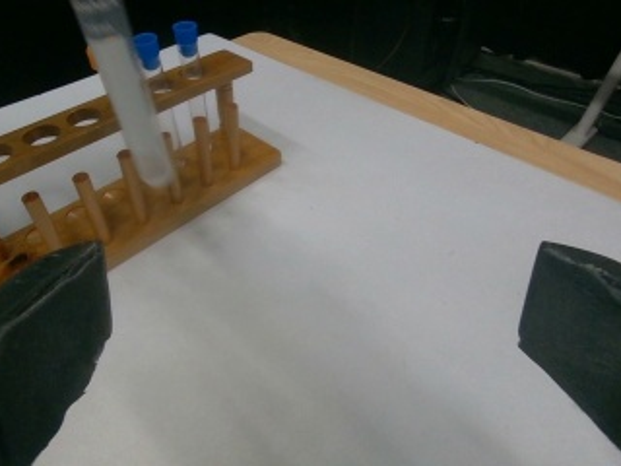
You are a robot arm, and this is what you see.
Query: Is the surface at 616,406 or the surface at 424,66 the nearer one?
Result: The surface at 616,406
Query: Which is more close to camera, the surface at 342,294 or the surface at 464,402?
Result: The surface at 464,402
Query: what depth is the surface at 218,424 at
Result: 21.6 cm
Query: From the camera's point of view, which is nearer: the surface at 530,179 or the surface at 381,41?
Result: The surface at 530,179
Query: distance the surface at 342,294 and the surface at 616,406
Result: 21.2 cm
